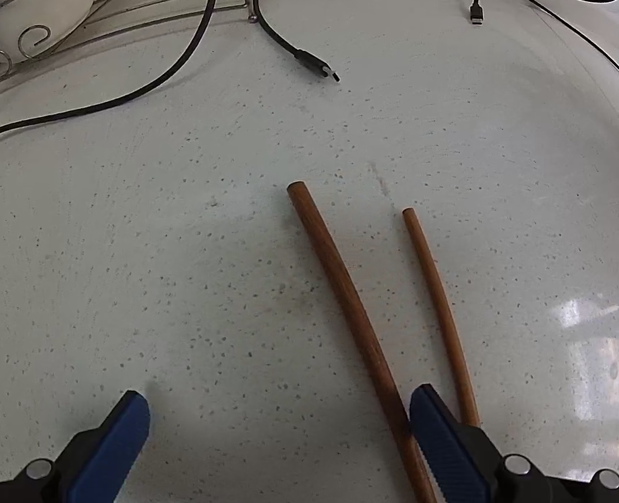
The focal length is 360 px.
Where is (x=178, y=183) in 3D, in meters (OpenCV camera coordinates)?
(-0.054, -0.030, 0.144)

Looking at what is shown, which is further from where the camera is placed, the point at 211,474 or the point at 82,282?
the point at 82,282

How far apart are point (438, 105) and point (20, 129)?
237mm

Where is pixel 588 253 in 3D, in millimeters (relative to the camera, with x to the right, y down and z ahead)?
(149, -5, 150)

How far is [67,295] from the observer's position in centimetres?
12.2

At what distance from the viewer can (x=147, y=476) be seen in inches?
3.90

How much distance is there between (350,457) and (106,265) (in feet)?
0.388

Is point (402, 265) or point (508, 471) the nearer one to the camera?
point (508, 471)

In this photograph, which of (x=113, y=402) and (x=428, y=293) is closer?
(x=113, y=402)

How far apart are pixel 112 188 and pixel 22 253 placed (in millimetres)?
53

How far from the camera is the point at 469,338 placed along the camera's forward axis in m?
0.128

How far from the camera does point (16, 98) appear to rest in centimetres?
16.6

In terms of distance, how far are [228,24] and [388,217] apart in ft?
0.529

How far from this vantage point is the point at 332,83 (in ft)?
0.570

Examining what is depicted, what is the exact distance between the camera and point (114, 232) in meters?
0.134

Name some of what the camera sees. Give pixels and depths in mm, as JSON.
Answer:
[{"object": "speckled white tabletop", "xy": [180, 235], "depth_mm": 135}]

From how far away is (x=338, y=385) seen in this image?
11.8 cm

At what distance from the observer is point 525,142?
0.173 meters
